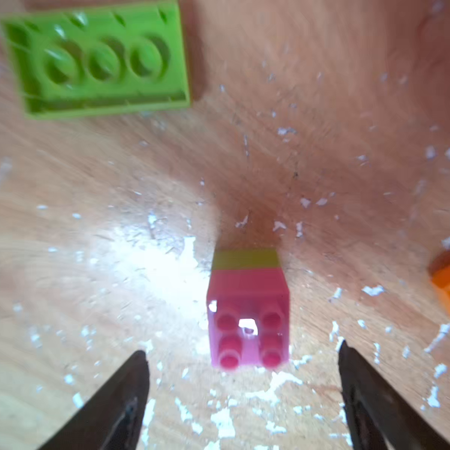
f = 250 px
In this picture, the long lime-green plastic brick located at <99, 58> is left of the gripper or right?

left

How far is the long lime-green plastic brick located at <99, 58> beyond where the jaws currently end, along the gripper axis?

5.3 cm

